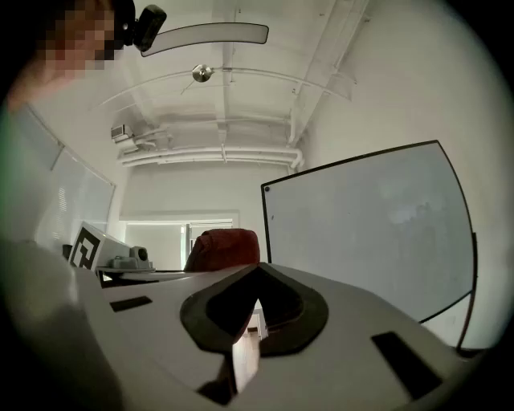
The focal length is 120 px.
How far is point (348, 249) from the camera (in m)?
0.43
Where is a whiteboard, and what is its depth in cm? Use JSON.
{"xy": [369, 225], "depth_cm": 41.0}
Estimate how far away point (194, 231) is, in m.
1.82
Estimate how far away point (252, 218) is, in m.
1.96
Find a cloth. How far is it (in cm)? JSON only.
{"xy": [225, 249], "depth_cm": 13.0}
